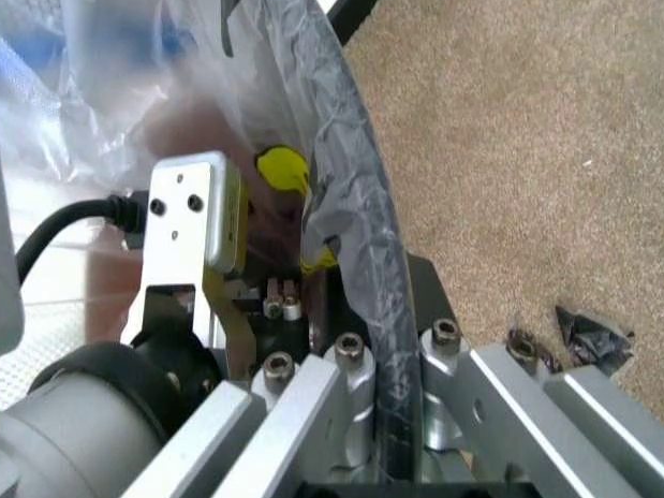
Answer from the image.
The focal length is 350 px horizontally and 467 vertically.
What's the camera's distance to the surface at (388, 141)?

44.3 cm

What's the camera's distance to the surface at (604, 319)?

32.4 cm

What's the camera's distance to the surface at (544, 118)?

37.1 cm

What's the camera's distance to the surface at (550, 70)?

37.5 cm

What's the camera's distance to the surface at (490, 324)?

36.6 cm

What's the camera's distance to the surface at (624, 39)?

35.0 cm

